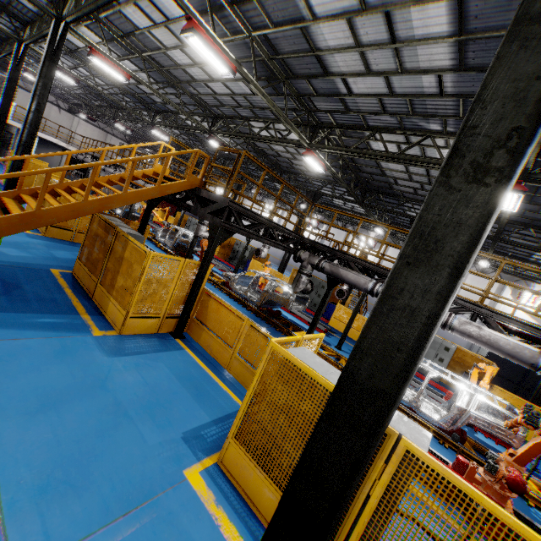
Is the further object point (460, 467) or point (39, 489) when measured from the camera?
point (460, 467)

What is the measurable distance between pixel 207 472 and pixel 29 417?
2.70m

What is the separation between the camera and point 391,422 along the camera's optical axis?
3.31m

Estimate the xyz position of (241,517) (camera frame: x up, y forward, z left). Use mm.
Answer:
(-3412, 3732, 402)

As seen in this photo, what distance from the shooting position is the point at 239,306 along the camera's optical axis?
43.1 feet

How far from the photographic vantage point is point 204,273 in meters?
7.61

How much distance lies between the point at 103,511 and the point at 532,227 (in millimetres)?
18388

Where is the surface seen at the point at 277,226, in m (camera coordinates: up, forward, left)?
(1.49, 9.23, -0.25)

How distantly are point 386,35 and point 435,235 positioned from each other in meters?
7.20

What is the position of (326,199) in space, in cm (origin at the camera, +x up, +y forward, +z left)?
(694, 2627, -546)

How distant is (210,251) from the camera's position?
7.45 meters

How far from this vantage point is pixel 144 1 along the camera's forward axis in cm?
895

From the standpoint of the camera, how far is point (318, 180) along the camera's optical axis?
70.0 feet

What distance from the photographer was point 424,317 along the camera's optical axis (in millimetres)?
1920

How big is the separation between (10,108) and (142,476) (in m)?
21.1

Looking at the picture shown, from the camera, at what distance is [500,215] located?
44.6 feet

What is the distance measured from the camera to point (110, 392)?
16.0 feet

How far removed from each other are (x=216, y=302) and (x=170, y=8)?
31.5 ft

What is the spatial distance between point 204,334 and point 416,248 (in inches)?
272

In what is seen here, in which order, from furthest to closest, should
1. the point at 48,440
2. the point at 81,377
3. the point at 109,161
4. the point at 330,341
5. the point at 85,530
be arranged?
the point at 330,341 > the point at 109,161 > the point at 81,377 > the point at 48,440 > the point at 85,530

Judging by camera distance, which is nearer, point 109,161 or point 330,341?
point 109,161

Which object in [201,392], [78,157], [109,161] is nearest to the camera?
[201,392]
